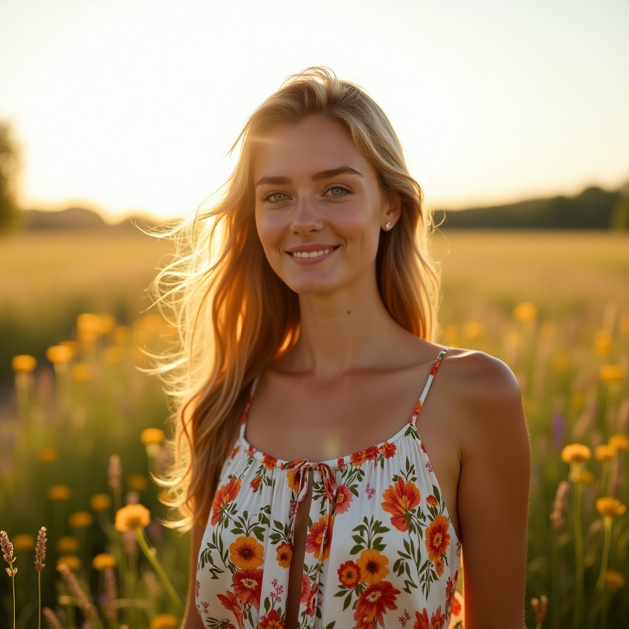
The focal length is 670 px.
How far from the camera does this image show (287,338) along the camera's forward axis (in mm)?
2611

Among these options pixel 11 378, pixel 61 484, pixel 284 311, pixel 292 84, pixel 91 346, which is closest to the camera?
pixel 292 84

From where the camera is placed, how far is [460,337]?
17.9 ft

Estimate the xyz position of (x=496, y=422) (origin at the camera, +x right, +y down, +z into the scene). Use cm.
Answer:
(49, 29, 180)

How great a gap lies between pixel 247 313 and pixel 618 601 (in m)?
1.81

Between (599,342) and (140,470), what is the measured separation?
2.97 m

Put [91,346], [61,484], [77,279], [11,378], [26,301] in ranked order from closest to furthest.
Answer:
[61,484] < [91,346] < [11,378] < [26,301] < [77,279]

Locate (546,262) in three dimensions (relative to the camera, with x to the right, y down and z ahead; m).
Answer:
(4.95, -1.11, 14.19)

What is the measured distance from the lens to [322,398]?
2.16 meters

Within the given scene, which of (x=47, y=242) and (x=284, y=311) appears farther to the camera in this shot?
(x=47, y=242)

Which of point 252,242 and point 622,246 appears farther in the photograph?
point 622,246

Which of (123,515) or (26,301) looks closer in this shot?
(123,515)

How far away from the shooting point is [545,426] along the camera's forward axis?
3.87 m

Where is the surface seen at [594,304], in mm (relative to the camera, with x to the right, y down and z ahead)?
(3295, -112, 7844)

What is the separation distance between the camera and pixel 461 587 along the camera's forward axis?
8.82 ft

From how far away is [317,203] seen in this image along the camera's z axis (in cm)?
205

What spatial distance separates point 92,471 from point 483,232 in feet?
109

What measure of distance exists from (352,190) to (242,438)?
2.88ft

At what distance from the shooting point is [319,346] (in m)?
2.31

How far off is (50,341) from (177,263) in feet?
25.8

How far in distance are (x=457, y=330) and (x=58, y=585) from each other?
157 inches

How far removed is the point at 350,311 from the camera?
2234mm

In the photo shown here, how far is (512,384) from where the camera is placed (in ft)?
6.00
